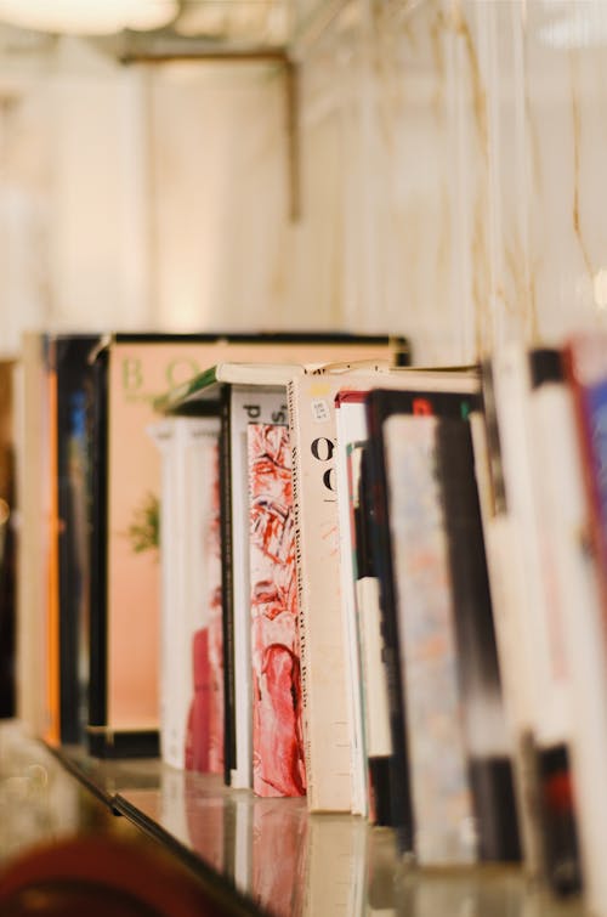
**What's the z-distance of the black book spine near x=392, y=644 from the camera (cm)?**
104.1 cm

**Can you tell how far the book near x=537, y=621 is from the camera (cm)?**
95.6 cm

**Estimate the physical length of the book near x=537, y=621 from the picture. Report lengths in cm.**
26.2 cm

